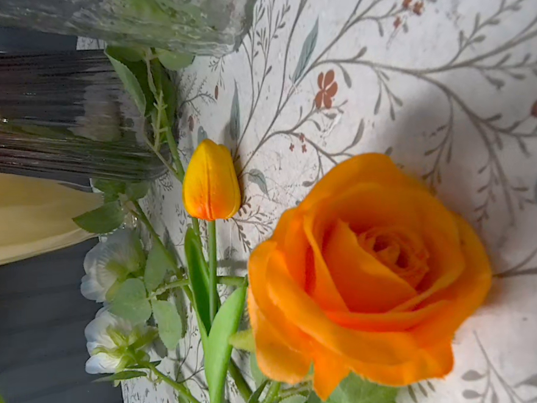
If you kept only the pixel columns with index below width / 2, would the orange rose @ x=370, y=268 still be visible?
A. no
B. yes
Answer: A.
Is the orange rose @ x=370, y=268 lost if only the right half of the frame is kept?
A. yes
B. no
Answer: B.
